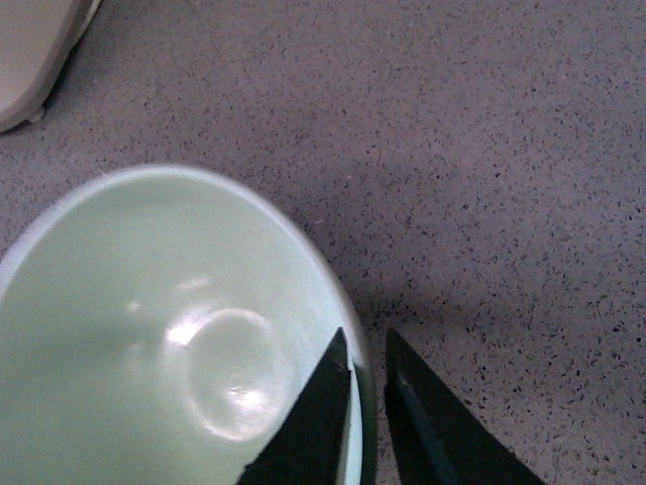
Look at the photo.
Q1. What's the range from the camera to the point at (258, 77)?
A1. About 251 mm

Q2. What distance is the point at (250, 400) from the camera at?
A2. About 158 mm

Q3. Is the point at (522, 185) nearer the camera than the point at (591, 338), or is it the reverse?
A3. The point at (591, 338)

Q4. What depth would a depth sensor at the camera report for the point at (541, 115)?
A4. About 208 mm

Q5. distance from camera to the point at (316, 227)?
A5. About 206 mm

